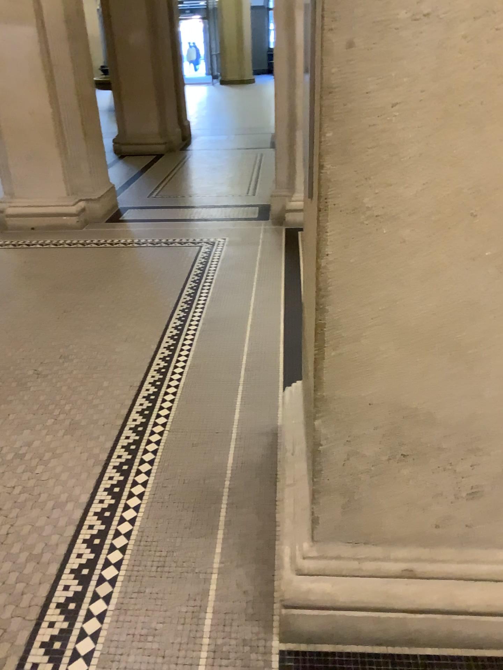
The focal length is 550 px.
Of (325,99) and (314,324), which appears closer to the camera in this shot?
(325,99)

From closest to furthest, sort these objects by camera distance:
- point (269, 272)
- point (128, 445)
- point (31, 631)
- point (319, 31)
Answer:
point (319, 31)
point (31, 631)
point (128, 445)
point (269, 272)

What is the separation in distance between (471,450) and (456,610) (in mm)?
477

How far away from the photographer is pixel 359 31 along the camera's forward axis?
0.97 metres

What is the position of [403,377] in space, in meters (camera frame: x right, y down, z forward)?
(0.35, 0.11, 1.27)

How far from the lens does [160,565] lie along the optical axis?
1810 mm

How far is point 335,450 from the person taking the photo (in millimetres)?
1379

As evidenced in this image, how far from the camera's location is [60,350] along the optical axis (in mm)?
3148

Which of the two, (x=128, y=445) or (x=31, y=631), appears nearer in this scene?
(x=31, y=631)

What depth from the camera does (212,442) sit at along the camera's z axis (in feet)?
7.80

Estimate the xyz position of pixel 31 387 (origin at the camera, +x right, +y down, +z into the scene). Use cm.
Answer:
(-111, 30, 281)

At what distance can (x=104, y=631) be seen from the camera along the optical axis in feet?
5.30

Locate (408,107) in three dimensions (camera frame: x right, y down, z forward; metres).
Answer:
(0.29, -0.40, 1.01)

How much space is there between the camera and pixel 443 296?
3.85ft

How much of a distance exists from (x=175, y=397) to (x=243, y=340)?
660 mm

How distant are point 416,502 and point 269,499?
0.75 metres

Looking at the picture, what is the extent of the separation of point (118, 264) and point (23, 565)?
2.89 meters

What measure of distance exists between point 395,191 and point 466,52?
0.85ft

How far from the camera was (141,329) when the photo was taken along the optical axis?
3.35m

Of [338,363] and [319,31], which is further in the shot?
[338,363]

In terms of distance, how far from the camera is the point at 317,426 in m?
1.35

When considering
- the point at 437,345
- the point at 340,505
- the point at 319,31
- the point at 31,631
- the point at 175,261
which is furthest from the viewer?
the point at 175,261

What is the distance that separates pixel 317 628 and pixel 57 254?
12.8 ft
